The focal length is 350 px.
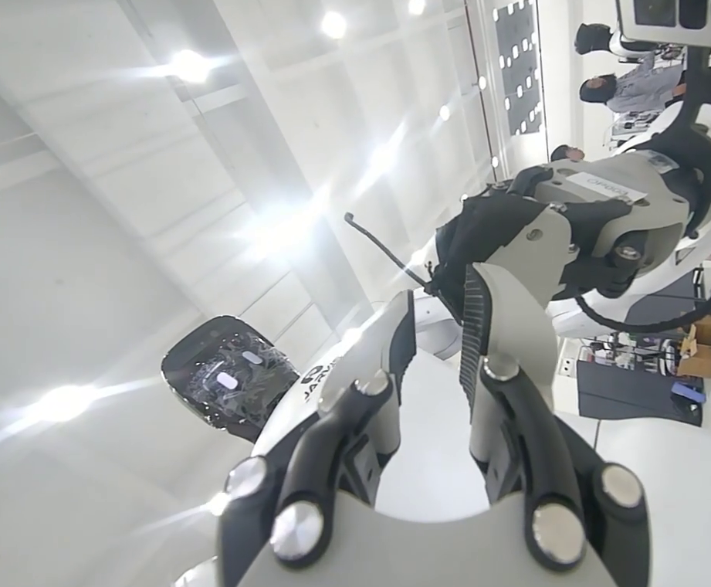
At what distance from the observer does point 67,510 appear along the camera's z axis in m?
3.710

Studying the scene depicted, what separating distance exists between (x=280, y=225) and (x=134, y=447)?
2.812 m

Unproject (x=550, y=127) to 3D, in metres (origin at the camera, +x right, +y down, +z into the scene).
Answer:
(3.905, -3.354, 6.107)

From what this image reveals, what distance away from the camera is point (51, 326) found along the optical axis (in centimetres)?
376.8

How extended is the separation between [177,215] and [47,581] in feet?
11.063

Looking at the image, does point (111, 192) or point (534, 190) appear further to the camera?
point (111, 192)

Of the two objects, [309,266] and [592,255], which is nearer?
[592,255]

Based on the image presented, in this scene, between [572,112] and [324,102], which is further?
[572,112]

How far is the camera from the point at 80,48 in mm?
3544

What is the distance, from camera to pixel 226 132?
432.3 centimetres

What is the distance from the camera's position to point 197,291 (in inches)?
176.49

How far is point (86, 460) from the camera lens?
3772 mm

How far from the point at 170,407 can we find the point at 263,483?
14.991ft

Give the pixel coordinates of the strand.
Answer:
(380, 245)

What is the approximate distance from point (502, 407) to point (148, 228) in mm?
4556

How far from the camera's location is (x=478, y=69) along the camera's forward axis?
6304 mm

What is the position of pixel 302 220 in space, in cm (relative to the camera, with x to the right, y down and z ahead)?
(-66.0, -101.5, 501.7)

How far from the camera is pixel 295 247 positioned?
5159 mm
